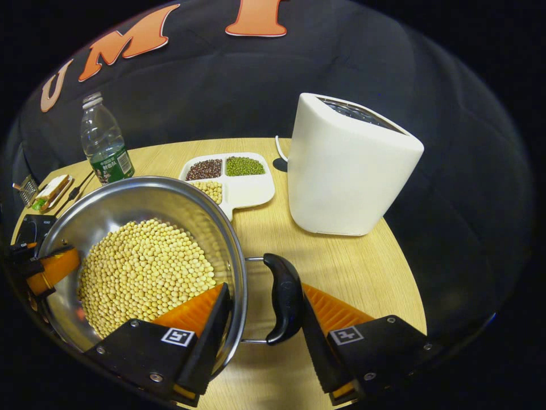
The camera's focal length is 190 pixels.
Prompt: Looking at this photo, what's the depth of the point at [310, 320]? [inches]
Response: 3.7

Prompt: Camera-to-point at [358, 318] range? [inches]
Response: 3.2

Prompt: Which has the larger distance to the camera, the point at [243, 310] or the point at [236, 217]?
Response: point at [236, 217]

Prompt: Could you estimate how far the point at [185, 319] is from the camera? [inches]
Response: 3.1

